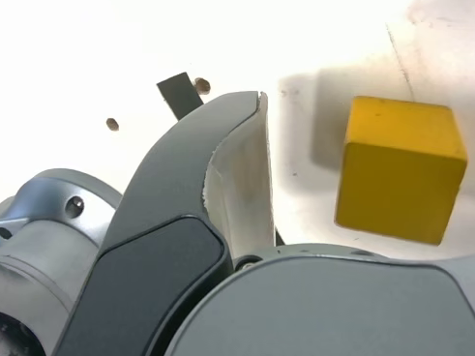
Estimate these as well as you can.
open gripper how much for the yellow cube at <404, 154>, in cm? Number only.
4.0

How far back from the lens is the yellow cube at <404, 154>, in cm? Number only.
12.9

